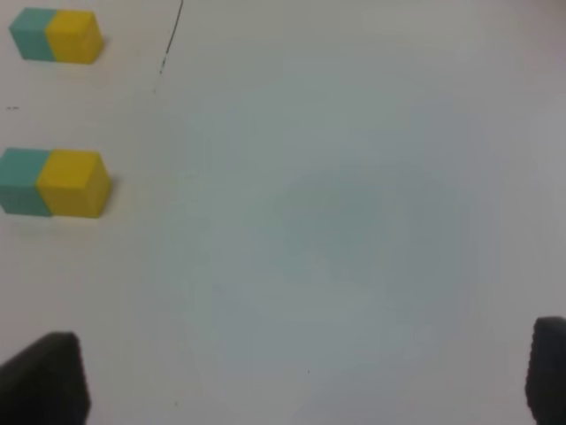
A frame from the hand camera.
Does a 1.7 inches opening suffice to grasp the yellow cube at (73, 183) across its width? Write 1 for yes and 0 for no. -> 0
In this picture, how far from the camera is the teal cube at (20, 164)? Answer in inches. Leave out the unit. -> 17.3
Depth to the yellow cube at (73, 183), please. Answer in inches. Leave out the unit. -> 16.7
